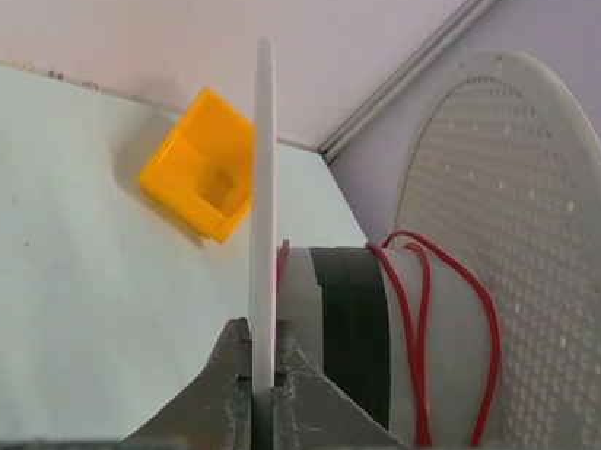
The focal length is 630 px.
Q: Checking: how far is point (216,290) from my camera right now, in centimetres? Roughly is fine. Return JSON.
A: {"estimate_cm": 69}
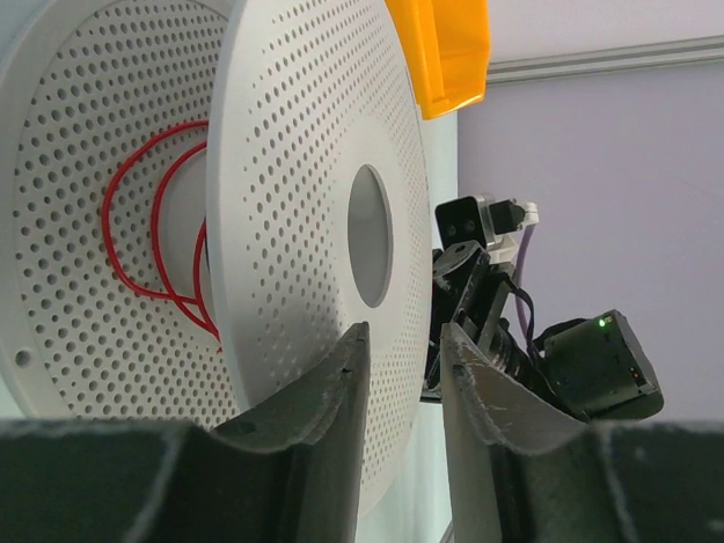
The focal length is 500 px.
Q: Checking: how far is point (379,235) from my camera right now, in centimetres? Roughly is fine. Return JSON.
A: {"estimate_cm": 19}
